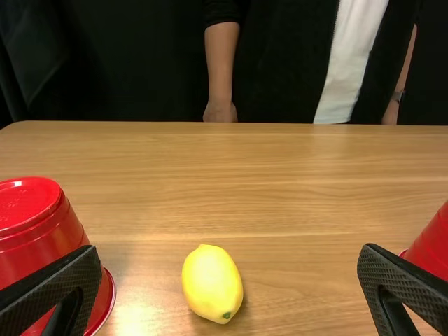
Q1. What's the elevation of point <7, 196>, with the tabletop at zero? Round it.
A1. 11 centimetres

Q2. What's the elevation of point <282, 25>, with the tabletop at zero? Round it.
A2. 20 centimetres

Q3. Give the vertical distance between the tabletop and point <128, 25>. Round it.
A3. 19 centimetres

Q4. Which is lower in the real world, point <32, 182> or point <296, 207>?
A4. Point <296, 207>

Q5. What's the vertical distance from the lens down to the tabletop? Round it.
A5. 23 centimetres

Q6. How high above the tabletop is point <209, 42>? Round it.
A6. 15 centimetres

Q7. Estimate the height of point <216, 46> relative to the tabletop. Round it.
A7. 15 centimetres

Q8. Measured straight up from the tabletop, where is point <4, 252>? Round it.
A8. 10 centimetres

